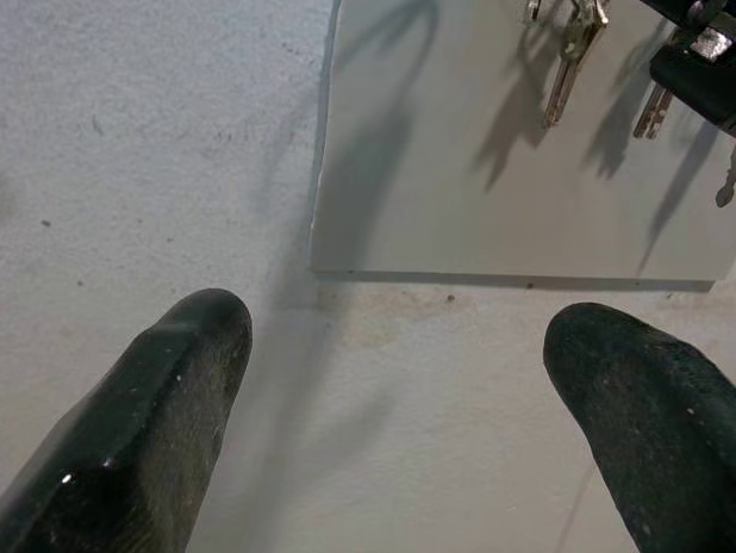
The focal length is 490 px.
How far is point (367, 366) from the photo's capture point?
312 millimetres

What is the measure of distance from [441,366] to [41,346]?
0.237 metres

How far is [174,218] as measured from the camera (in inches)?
9.45

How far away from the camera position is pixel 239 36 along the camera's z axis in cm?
21.0

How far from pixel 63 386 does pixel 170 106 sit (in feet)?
0.559

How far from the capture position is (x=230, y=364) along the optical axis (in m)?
0.090

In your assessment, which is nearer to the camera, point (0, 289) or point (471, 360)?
point (0, 289)

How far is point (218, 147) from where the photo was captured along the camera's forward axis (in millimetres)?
229

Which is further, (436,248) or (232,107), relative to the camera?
(436,248)

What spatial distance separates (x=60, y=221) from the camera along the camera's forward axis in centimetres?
22.8

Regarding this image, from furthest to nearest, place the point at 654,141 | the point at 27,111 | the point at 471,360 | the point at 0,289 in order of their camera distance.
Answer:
1. the point at 471,360
2. the point at 654,141
3. the point at 0,289
4. the point at 27,111

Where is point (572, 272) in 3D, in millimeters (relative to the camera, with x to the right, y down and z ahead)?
(132, -2, 309)

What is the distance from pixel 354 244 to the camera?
26.8 cm

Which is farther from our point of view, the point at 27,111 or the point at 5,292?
the point at 5,292

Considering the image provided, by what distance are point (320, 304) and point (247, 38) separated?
0.470ft

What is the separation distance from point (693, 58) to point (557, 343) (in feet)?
0.341

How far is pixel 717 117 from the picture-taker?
0.460 ft

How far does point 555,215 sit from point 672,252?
101 mm

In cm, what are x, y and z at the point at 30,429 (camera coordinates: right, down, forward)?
(-19.6, 8.9, 27.7)

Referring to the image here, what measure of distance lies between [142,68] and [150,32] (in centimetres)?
1.5

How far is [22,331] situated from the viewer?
0.249 meters

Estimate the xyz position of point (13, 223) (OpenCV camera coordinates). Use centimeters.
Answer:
(-16.7, -2.5, 22.4)

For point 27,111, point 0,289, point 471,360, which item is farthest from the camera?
point 471,360
